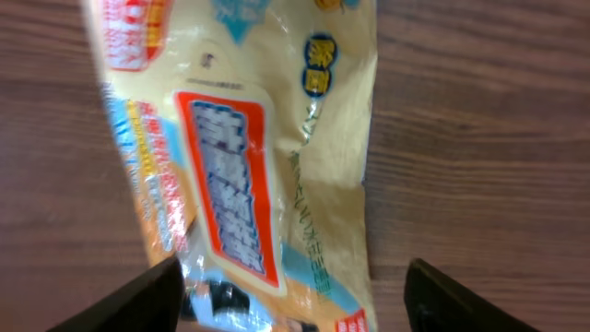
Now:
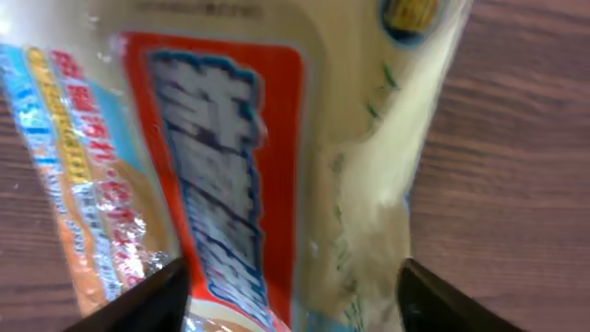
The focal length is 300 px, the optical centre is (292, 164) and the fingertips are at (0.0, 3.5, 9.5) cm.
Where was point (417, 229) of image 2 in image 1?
[371, 211]
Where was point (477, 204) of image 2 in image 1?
[413, 196]
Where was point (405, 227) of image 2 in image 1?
[361, 202]
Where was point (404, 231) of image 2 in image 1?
[360, 205]
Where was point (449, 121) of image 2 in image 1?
[386, 138]
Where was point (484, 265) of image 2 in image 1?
[426, 242]
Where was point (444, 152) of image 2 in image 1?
[385, 159]
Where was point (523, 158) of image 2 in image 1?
[443, 163]
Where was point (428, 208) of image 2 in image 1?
[377, 198]
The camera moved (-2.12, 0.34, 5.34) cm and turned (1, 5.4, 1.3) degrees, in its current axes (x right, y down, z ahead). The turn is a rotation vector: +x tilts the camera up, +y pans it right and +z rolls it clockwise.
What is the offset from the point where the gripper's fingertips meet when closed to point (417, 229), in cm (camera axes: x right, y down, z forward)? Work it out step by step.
Same point in image 1: (371, 211)
Lens distortion: small
Without the rotation = (371, 211) rotated by (-1, -5.4, -1.3) degrees = (343, 214)
Parallax in x = 343 - 417 = -74 px
Pixels from centre = 343 - 292 = 51 px
Depth = (focal length × move right - pixels from centre × move ahead) / parallax = (300 × (-2.12) - 51 × 5.34) / (-74) = (-636 - 272.34) / (-74) = -908.34 / (-74) = 12.3 cm
Right of the camera = (x - centre x) × depth / focal length = (417 - 292) × 12.3 / 300 = 5.1 cm
Down from the camera = (y - centre y) × depth / focal length = (229 - 164) × 12.3 / 300 = 2.7 cm
From the fingertips = (right, down, depth) - fingertips = (5.1, 2.7, 12.3) - (0.0, 3.5, 9.5) = (5.1, -0.8, 2.8) cm
Would the fingertips close on that exact spot? no
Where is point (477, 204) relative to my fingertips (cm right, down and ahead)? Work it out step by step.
Same point in image 1: (413, 196)
Lens distortion: small
Without the rotation = (413, 196) rotated by (-1, -5.4, -1.3) degrees = (382, 198)
Parallax in x = 382 - 477 = -95 px
Pixels from centre = 382 - 292 = 90 px
Depth = (focal length × move right - pixels from centre × move ahead) / parallax = (300 × (-2.12) - 90 × 5.34) / (-95) = (-636 - 480.6) / (-95) = -1116.6 / (-95) = 11.8 cm
Right of the camera = (x - centre x) × depth / focal length = (477 - 292) × 11.8 / 300 = 7.3 cm
Down from the camera = (y - centre y) × depth / focal length = (204 - 164) × 11.8 / 300 = 1.6 cm
From the fingertips = (right, down, depth) - fingertips = (7.3, 1.6, 11.8) - (0.0, 3.5, 9.5) = (7.3, -1.9, 2.3) cm
Would the fingertips close on that exact spot? no
